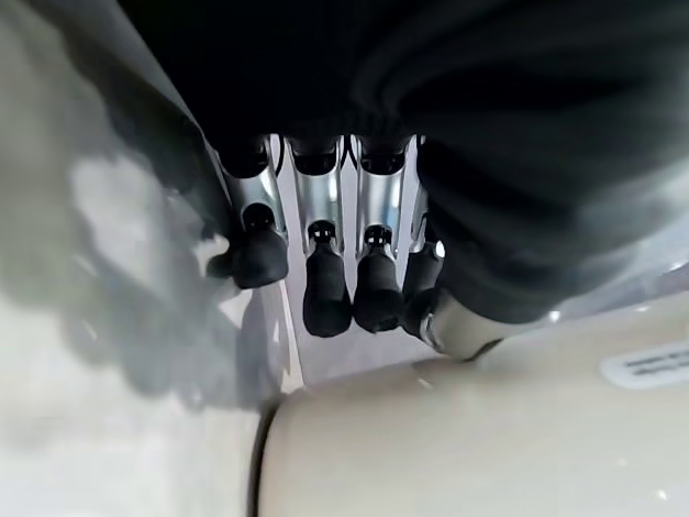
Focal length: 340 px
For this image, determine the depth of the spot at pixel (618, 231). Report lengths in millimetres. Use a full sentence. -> In this image, the depth of the spot at pixel (618, 231) is roughly 57mm.
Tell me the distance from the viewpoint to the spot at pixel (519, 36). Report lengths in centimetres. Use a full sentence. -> The distance from the camera to the spot at pixel (519, 36) is 4.3cm.
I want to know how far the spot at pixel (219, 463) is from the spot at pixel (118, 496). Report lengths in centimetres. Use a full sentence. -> The spot at pixel (219, 463) and the spot at pixel (118, 496) sit about 4.1cm from each other.
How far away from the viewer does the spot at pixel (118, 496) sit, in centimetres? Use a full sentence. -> From the viewpoint of this photo, the spot at pixel (118, 496) is 6.2cm away.
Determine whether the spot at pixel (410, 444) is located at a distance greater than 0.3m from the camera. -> Nope.
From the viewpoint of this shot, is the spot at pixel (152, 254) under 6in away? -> Yep.
